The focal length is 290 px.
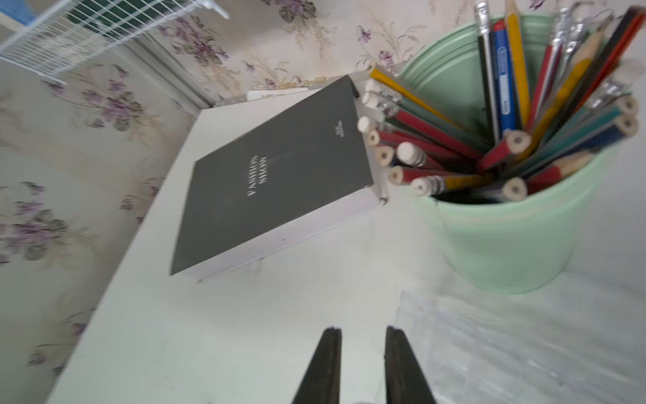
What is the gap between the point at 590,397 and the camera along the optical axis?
0.17 meters

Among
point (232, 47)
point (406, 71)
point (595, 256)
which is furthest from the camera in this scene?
point (232, 47)

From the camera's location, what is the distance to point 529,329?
7.87 inches

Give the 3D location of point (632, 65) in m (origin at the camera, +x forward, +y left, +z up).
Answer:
(0.084, -0.106, 0.044)

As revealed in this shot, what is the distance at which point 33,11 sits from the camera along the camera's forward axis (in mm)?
274

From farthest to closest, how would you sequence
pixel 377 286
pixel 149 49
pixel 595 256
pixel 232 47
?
pixel 149 49, pixel 232 47, pixel 377 286, pixel 595 256

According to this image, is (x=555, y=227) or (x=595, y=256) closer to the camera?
(x=555, y=227)

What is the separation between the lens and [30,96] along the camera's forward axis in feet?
1.50

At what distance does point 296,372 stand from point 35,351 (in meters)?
0.43

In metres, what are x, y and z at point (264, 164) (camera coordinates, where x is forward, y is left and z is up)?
(0.371, 0.071, 0.045)

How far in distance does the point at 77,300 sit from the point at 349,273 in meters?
0.47

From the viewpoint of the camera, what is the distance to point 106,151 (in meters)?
0.53

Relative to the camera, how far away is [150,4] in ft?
0.75

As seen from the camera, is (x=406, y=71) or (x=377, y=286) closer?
(x=406, y=71)

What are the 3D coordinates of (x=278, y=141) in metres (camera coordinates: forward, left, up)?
(0.376, 0.054, 0.073)

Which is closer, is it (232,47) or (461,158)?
(461,158)

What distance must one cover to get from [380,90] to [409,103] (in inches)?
0.76

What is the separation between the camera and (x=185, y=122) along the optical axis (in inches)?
24.84

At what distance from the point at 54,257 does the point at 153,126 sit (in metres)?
0.24

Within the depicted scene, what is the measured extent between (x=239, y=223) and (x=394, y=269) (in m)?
0.18

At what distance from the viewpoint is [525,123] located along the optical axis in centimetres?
14.8

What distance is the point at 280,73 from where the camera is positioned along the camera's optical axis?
20.06 inches

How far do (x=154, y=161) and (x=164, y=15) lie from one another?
0.40 metres
